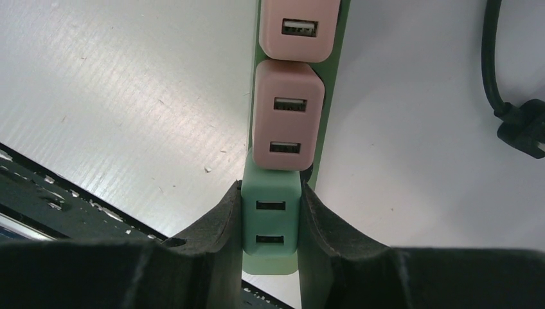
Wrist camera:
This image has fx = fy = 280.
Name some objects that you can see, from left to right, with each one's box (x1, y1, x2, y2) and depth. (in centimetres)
1. green plastic strip: [248, 0, 351, 189], 14.8 cm
2. pink plastic block: [253, 60, 325, 171], 10.6 cm
3. pink plastic block: [259, 0, 340, 62], 9.7 cm
4. black cable: [481, 0, 512, 117], 18.8 cm

